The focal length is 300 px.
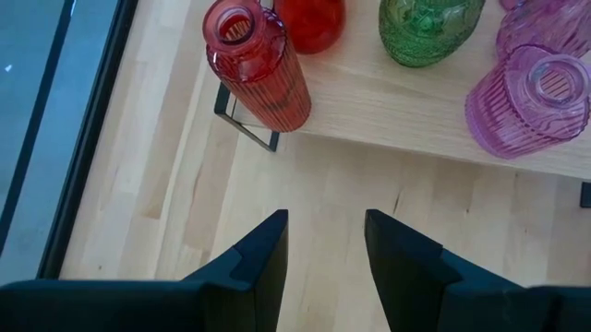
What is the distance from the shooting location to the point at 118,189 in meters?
0.47

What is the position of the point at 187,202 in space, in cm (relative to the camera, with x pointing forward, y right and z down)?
(44.6, -16.5, 5.0)

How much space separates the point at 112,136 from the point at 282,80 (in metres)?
0.42

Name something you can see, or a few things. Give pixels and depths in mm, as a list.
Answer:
- red vase (256, 64): 164 mm

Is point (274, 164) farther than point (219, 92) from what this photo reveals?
Yes

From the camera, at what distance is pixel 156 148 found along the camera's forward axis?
1.532ft

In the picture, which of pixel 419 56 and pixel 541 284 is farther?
pixel 541 284

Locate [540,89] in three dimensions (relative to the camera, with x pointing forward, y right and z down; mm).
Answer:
(177, 145, -47)

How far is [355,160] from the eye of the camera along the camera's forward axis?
415 millimetres

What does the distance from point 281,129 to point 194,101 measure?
0.26 meters

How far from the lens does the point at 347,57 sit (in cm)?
28.0

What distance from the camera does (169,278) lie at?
1.423ft

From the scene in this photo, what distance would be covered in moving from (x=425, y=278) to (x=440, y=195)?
363 mm

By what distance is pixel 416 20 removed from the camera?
0.663ft

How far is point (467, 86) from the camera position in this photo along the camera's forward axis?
259mm

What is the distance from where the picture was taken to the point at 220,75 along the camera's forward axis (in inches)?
6.80

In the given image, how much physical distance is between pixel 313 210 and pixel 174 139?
0.798 ft

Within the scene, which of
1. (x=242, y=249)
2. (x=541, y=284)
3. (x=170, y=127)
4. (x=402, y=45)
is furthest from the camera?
(x=170, y=127)
